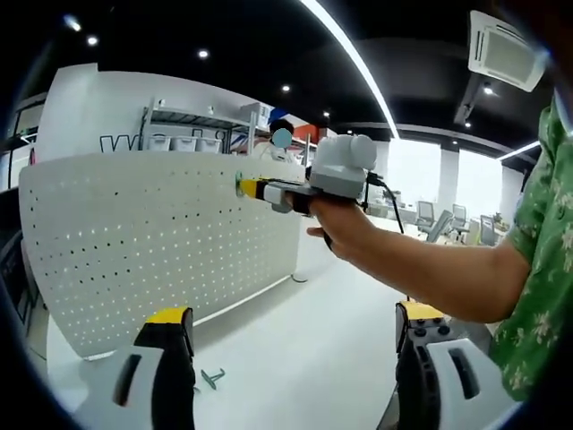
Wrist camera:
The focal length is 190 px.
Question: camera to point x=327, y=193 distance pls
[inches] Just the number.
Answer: 8.6

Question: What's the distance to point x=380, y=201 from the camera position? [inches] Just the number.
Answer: 136.8

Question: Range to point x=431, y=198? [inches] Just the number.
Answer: 173.1

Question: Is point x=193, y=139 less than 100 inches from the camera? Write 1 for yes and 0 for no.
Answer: 1

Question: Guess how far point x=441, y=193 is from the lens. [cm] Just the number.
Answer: 423.0

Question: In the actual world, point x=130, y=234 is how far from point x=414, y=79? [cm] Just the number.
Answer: 365.7

